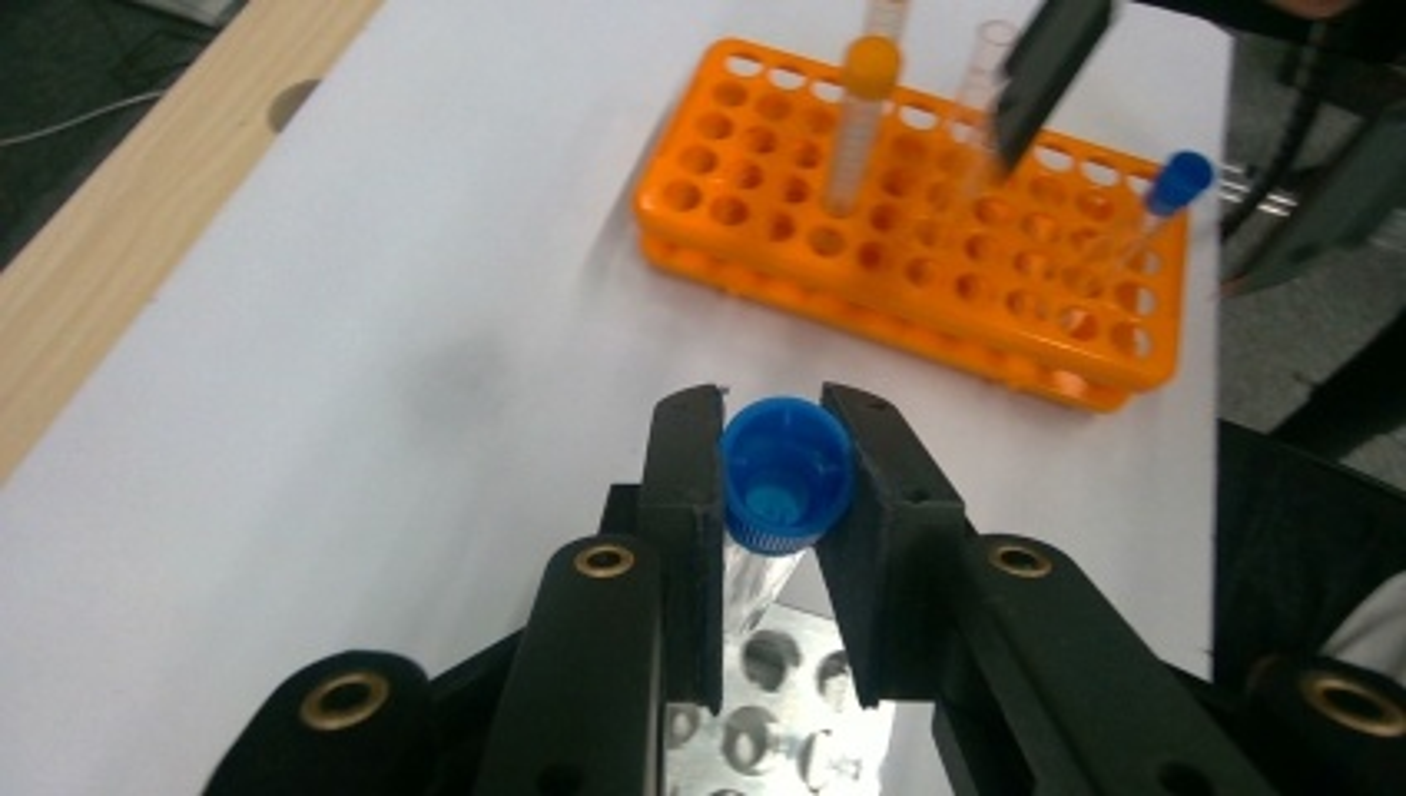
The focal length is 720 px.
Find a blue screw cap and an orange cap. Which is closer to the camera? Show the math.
Blue screw cap: pixel (787, 449), depth ≈ 9.3 cm
Orange cap: pixel (870, 58), depth ≈ 24.5 cm
Depths: 9.3 < 24.5
Answer: blue screw cap
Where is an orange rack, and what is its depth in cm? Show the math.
Location: (969, 286)
Edges: (661, 145), (1178, 304)
Span in pixels = √((1178 − 661)² + (304 − 145)²) = 541 px
Physical span ≈ 23.8 cm
Distance = focal length × physical span / span in pixels = 720 × 23.8 / 541 = 31.7 cm
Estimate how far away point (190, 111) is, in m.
0.417
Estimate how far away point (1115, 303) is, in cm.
30.8
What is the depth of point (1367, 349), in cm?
49.4
